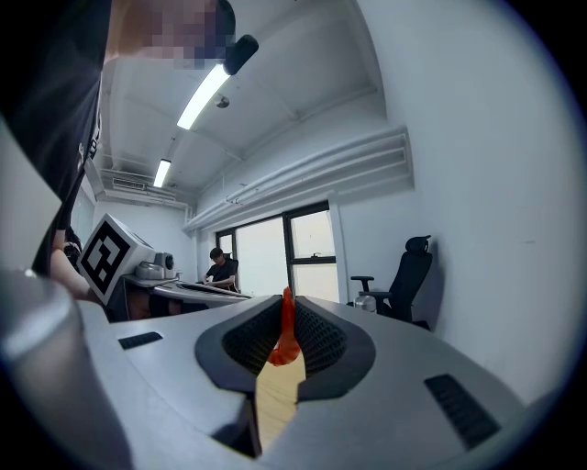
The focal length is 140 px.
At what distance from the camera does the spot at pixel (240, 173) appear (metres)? 2.72
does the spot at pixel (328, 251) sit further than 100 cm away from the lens Yep
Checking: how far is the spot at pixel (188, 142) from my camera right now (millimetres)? 2009
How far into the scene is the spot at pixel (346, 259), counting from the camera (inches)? 64
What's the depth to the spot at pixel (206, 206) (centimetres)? 356
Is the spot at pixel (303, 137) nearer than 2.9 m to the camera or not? Yep
